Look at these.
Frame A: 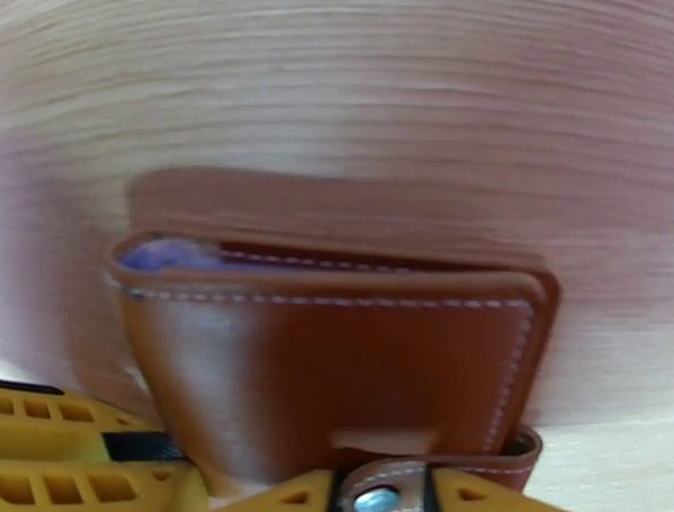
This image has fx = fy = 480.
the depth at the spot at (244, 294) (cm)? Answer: 7.5 centimeters
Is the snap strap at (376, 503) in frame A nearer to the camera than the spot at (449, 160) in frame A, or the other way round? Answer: The spot at (449, 160) in frame A
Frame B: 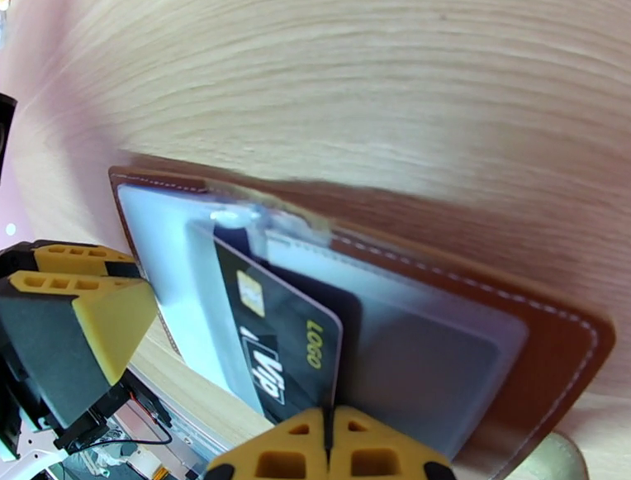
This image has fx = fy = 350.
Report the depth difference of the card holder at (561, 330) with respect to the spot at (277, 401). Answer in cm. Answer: -5.5 centimeters
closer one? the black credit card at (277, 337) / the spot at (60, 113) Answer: The black credit card at (277, 337)
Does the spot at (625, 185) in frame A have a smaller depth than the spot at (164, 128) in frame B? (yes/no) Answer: Yes
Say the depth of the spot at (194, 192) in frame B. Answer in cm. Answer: 9.4 centimeters
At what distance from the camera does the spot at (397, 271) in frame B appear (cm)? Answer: 6.6 centimeters
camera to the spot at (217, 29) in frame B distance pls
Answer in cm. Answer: 6.7 centimeters
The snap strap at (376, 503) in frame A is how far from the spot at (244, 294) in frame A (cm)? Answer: 5.5 centimeters
